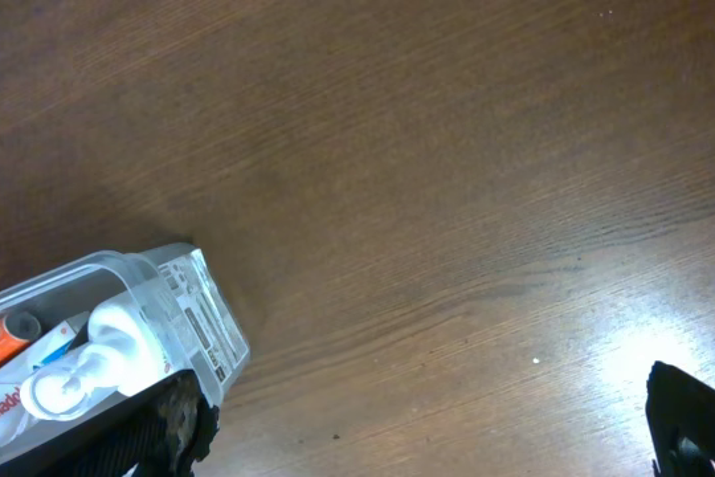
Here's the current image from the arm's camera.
The white bottle on the left side of the tool? Reply YES or NO. Answer: YES.
If the hand keeps moving straight where it points, how far until the fingertips are level with the white bottle? Reply in plain English. Answer: The white bottle is 11.9 centimetres ahead.
